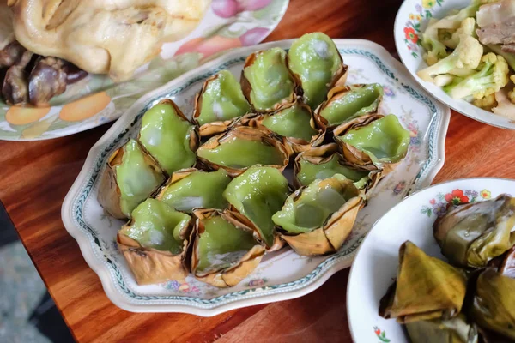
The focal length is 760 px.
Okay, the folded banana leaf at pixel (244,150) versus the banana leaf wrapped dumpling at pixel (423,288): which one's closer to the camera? The banana leaf wrapped dumpling
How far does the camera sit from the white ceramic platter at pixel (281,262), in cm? About 63.1 cm
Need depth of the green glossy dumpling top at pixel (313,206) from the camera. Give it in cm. About 64.0 cm
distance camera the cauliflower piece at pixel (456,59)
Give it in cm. About 71.7 cm
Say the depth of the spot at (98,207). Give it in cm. About 67.2 cm
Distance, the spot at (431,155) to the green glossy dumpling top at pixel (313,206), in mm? About 122 mm
